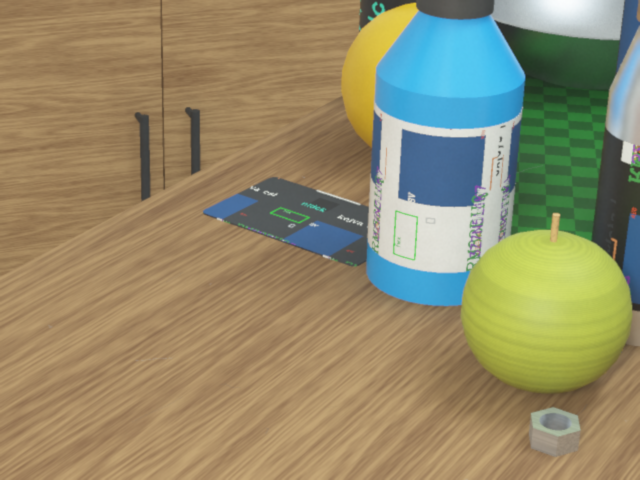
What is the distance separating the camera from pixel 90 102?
1.683m

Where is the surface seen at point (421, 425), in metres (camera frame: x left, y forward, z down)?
(-0.035, 0.519, 0.065)

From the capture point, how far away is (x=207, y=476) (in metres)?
0.488

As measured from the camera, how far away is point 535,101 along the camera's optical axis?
81.7 cm

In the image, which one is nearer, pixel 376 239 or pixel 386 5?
pixel 376 239

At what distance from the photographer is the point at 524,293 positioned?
51.1 centimetres

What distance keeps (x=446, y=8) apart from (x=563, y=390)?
0.149 m

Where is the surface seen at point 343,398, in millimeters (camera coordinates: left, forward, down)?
(-8, 534, 57)

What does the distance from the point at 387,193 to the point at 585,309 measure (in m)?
0.110

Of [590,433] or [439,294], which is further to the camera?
[439,294]

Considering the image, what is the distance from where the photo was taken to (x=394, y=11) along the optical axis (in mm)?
708

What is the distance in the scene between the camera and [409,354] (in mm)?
564

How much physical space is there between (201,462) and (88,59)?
1.218 metres

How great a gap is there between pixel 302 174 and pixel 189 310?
14.7 centimetres

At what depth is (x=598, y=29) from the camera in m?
0.909

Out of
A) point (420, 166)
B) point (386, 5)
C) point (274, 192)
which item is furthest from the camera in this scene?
point (386, 5)

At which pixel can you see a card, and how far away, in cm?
(300, 219), 66.9 cm

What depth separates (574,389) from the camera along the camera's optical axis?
0.530 metres
